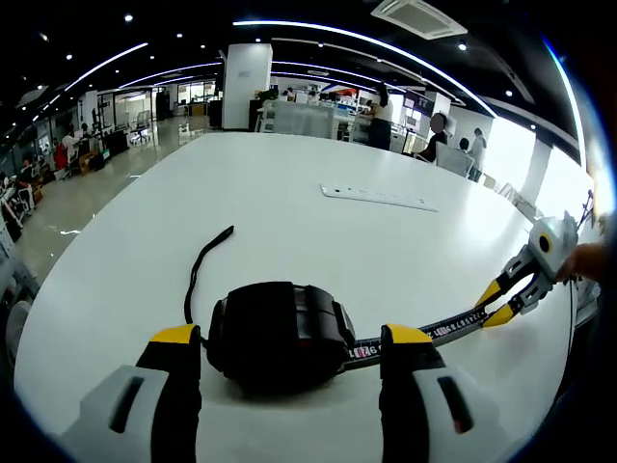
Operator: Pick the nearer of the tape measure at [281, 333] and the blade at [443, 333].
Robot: The tape measure
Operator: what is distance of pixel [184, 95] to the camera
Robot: About 432.8 cm
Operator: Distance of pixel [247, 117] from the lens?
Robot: About 456.7 cm
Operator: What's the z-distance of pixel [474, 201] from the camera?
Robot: About 60.9 cm
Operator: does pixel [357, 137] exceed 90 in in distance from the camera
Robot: Yes
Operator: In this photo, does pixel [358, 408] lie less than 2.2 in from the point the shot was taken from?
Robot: No
